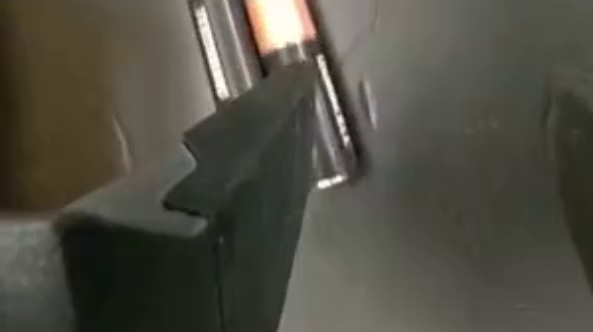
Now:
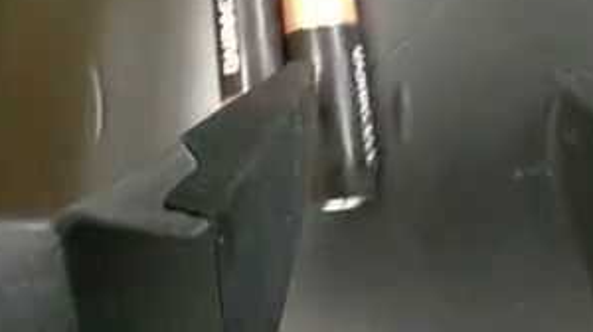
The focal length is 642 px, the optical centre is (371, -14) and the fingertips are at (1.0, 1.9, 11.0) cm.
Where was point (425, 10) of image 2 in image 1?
[370, 16]
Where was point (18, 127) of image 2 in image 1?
[61, 174]
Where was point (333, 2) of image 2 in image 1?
[293, 22]
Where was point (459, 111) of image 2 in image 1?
[414, 91]
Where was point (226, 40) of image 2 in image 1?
[214, 71]
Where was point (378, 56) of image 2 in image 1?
[339, 58]
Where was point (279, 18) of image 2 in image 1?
[253, 44]
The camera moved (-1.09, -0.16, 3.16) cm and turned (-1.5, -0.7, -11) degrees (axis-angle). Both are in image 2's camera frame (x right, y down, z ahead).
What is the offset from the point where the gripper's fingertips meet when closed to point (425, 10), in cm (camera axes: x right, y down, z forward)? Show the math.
In image 1: (370, 16)
Lens distortion: small
With the camera's turn undone = (370, 16) rotated by (1.5, 0.7, 11) degrees = (374, -1)
Disparity in x = 374 − 425 = -51 px
Pixels from centre = 374 − 371 = 3 px
Depth = (focal length × move right − pixels from centre × move ahead) ÷ disparity = (642 × (-1.09) − 3 × 3.16) ÷ (-51) = (-699.78 − 9.48) ÷ (-51) = -709.26 ÷ (-51) = 13.9 cm
Right of the camera = (x − centre x) × depth ÷ focal length = (425 − 371) × 13.9 ÷ 642 = 1.2 cm
Down from the camera = (y − centre y) × depth ÷ focal length = (10 − (-14)) × 13.9 ÷ 642 = 0.5 cm
Offset = (right, down, depth) − fingertips = (1.2, 0.5, 13.9) − (1.0, 1.9, 11.0) = (0.2, -1.4, 2.9) cm
Between the fingers? no
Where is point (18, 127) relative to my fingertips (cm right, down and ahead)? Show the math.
In image 1: (61, 174)
Lens distortion: small
With the camera's turn undone = (61, 174) rotated by (1.5, 0.7, 11) degrees = (44, 94)
Disparity in y = 94 − 127 = -33 px
Pixels from centre = 94 − (-14) = 108 px
Depth = (focal length × move down − pixels from centre × move ahead) ÷ disparity = (642 × (-0.16) − 108 × 3.16) ÷ (-33) = (-102.72 − 341.28) ÷ (-33) = -444 ÷ (-33) = 13.5 cm
Right of the camera = (x − centre x) × depth ÷ focal length = (18 − 371) × 13.5 ÷ 642 = -7.4 cm
Down from the camera = (y − centre y) × depth ÷ focal length = (127 − (-14)) × 13.5 ÷ 642 = 3.0 cm
Offset = (right, down, depth) − fingertips = (-7.4, 3.0, 13.5) − (1.0, 1.9, 11.0) = (-8.4, 1.1, 2.5) cm
Between the fingers? no
